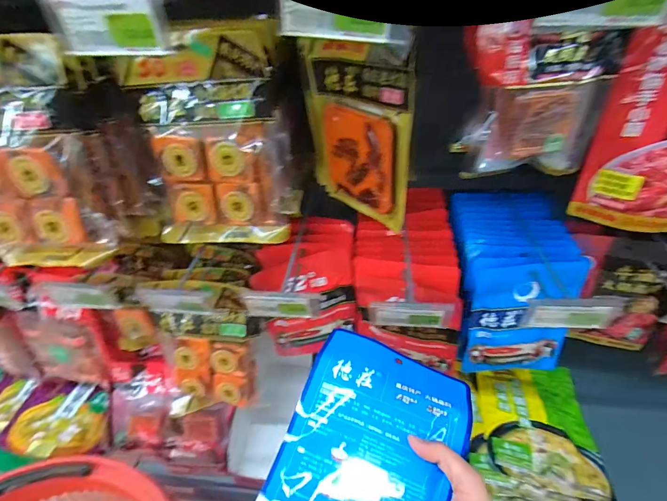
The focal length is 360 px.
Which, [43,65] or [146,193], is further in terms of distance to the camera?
[146,193]

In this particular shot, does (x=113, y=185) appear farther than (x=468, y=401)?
Yes

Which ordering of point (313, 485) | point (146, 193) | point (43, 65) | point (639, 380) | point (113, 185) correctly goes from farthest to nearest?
1. point (639, 380)
2. point (146, 193)
3. point (113, 185)
4. point (43, 65)
5. point (313, 485)

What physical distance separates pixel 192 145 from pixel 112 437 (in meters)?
0.568

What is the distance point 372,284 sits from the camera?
54.5 cm

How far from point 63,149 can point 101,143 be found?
0.051 m

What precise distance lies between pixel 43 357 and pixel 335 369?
2.000ft

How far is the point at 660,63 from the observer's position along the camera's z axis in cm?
37.2

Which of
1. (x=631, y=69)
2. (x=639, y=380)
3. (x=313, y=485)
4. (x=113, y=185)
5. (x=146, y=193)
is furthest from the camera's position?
(x=639, y=380)

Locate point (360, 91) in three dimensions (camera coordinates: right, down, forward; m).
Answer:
(0.030, -0.178, 0.400)

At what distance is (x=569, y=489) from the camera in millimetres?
557

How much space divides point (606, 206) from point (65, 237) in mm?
659

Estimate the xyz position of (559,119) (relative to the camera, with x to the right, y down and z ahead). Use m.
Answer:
(0.223, -0.129, 0.353)

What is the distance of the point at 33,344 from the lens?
63.5cm

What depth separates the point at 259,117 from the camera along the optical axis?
409 mm

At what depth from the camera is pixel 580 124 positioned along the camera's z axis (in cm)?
36.2

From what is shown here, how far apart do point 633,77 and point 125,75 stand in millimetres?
560

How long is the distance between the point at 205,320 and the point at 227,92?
319mm

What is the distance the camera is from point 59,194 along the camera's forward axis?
39.2 cm

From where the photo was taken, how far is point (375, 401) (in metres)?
0.334

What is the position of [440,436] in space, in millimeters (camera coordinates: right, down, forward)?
(96, 168, 322)

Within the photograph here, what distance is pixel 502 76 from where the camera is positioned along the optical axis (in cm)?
33.7

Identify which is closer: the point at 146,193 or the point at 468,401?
the point at 468,401
